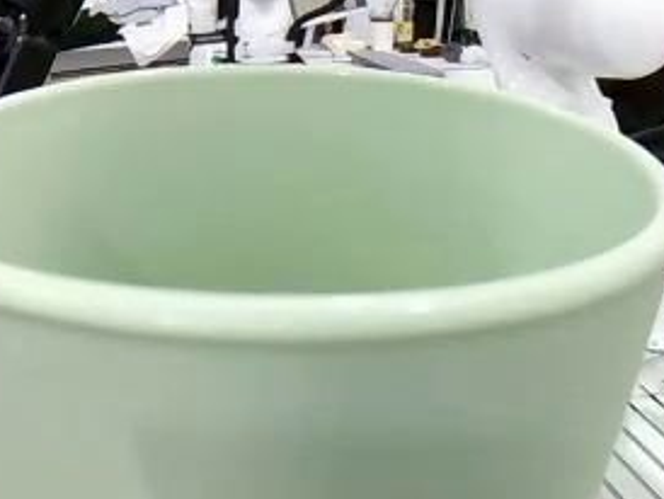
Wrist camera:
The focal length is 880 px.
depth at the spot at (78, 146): 4.5 inches
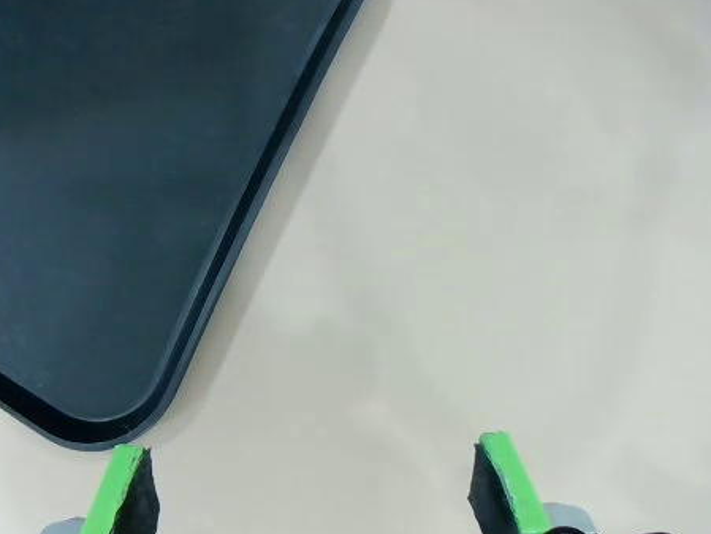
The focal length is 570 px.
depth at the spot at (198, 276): 11.1 inches
